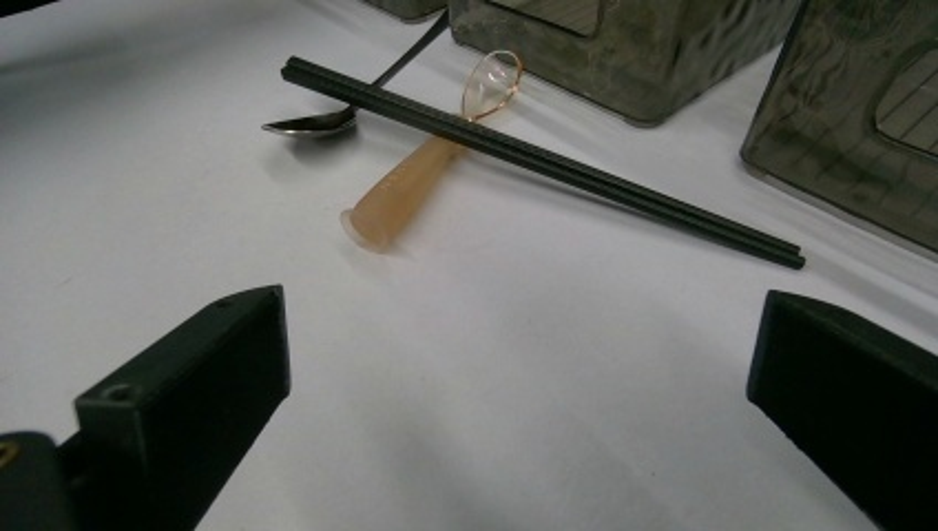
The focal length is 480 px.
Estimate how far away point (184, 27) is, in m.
0.357
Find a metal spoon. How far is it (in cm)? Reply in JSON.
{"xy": [317, 127], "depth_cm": 22.9}
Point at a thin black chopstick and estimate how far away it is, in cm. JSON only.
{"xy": [308, 74], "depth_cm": 22.6}
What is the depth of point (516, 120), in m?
0.232
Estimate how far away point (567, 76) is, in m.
0.235
